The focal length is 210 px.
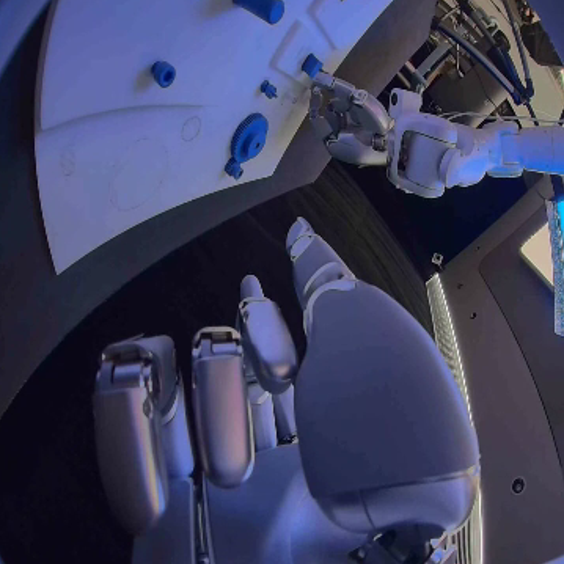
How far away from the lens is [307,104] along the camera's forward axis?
33.0cm

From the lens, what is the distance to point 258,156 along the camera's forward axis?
1.114ft

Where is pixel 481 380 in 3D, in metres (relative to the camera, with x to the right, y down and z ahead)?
(1.443, 0.535, 1.016)

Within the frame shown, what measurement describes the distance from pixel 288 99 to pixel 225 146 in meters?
0.115

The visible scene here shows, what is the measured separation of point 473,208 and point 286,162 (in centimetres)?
285.5

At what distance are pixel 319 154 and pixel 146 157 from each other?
0.563 meters

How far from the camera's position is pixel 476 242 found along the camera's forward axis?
6.391 ft

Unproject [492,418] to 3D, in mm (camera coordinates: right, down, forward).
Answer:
(1336, 661, 786)

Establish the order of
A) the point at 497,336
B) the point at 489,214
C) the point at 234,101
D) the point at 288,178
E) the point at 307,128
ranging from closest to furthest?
the point at 234,101 < the point at 307,128 < the point at 288,178 < the point at 497,336 < the point at 489,214

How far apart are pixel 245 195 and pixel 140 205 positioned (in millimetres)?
252

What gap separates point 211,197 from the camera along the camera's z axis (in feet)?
1.053

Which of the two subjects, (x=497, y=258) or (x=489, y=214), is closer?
(x=497, y=258)

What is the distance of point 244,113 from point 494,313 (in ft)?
7.029

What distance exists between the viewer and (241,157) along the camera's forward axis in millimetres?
275

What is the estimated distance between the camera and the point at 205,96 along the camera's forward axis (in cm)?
15.9

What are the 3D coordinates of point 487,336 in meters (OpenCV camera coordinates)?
(1.667, 0.303, 1.171)

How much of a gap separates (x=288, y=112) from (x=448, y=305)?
2357 millimetres

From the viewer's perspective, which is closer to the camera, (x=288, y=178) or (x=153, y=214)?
(x=153, y=214)

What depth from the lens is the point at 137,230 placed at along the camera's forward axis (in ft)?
0.727

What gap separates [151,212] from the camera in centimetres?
21.6

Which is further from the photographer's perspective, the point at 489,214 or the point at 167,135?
the point at 489,214

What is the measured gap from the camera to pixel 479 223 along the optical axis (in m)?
1.937

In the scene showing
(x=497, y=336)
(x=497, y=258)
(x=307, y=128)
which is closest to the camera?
(x=307, y=128)
